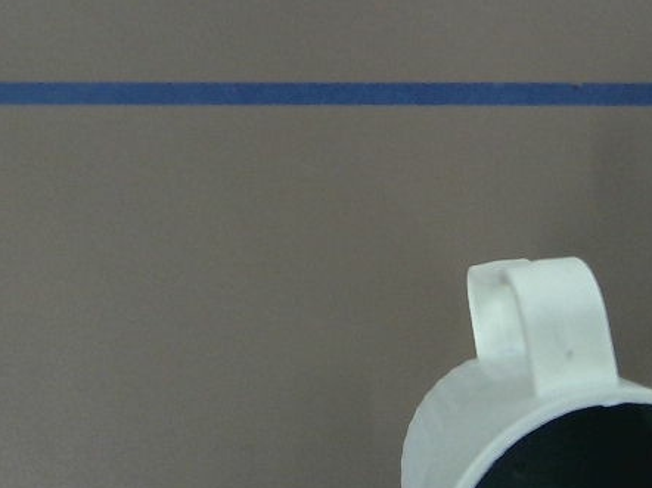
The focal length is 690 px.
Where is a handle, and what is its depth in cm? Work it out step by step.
Position in the image: (537, 313)
Opposite edges: (530, 261), (551, 392)
Apparent size = √((551 − 530)² + (392 − 261)²) = 133 px
True size ≈ 3.7 cm
Depth = focal length × true size ÷ apparent size = 690 × 3.7 ÷ 133 = 19.2 cm
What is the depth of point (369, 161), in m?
0.29
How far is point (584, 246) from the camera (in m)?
0.29
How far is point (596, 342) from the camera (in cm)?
19.2
